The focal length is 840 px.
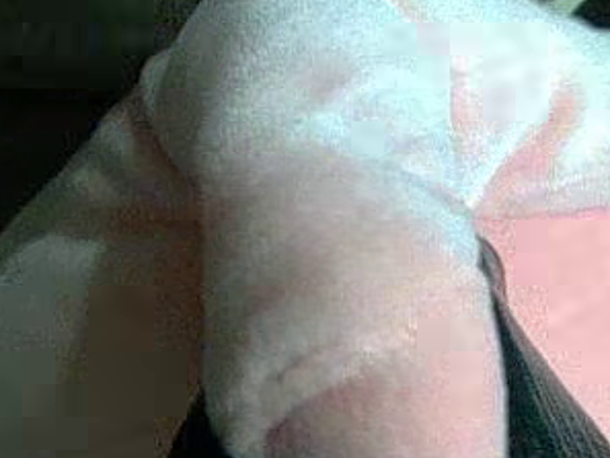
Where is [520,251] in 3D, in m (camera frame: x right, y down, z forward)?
(0.028, 0.003, 0.111)

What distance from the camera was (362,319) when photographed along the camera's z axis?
0.189ft

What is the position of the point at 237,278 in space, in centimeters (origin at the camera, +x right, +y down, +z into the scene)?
(-0.5, 0.3, 6.1)

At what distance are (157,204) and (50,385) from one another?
0.03m

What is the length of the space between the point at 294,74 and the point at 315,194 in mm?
15

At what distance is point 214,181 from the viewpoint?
0.226ft

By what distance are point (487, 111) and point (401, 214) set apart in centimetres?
4.5

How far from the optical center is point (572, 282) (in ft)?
0.38

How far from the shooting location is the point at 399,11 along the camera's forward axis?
9.1cm

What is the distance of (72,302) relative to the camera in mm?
104

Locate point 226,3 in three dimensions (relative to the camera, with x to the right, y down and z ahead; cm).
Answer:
(-0.8, -2.4, 8.9)

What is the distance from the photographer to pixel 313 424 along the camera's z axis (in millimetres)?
57

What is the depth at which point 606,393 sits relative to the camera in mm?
113

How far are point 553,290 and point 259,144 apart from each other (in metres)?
0.06

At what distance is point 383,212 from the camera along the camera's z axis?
0.200 feet

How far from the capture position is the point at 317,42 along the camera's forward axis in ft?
0.25

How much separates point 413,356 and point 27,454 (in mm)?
62

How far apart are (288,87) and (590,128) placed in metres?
0.06
